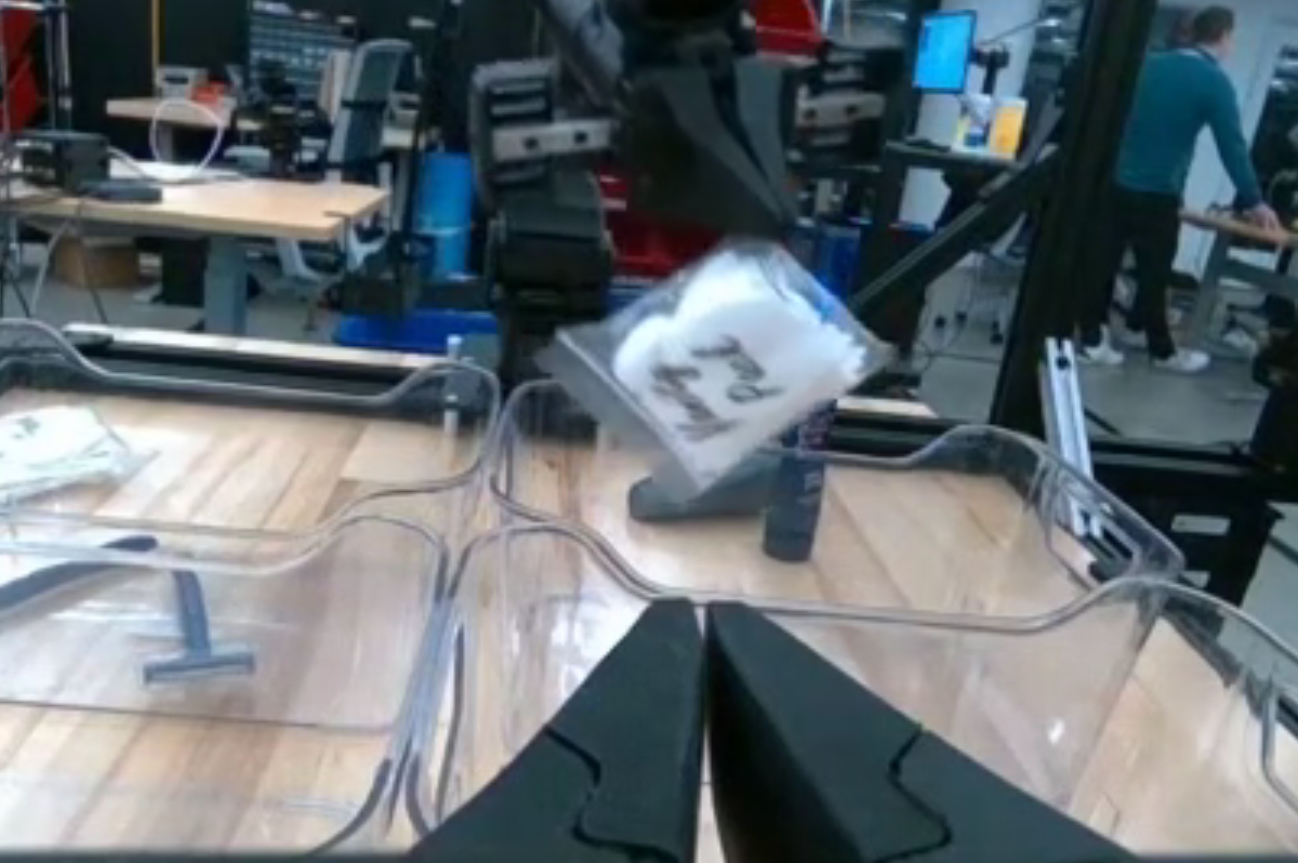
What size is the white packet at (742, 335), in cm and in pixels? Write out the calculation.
True size ≈ 9.7 cm
Opposite edges: (607, 428), (818, 283)
Apparent size = √((818 − 607)² + (428 − 283)²) = 256 px
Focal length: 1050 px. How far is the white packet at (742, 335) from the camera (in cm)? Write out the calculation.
Distance = focal length × true size ÷ apparent size = 1050 × 9.7 ÷ 256 = 39.8 cm
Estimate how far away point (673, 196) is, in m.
0.40
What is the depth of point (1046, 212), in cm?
73.0
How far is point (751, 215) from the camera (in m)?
0.38
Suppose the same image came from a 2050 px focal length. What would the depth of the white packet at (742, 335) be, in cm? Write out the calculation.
Distance = focal length × true size ÷ apparent size = 2050 × 9.7 ÷ 256 = 77.7 cm
